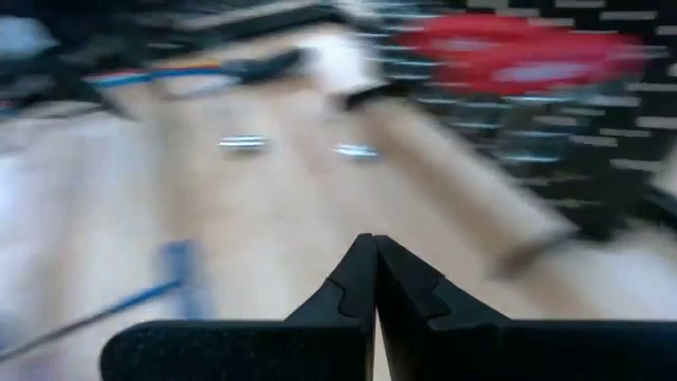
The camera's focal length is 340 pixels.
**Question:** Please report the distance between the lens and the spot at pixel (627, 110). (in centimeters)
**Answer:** 16.3

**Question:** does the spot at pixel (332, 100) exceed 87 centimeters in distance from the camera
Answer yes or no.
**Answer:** no

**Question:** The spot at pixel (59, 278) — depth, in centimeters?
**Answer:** 25.9

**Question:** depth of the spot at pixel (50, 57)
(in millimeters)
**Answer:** 313

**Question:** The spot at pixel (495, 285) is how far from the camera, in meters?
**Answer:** 0.232

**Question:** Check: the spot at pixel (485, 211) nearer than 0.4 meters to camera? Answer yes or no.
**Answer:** yes

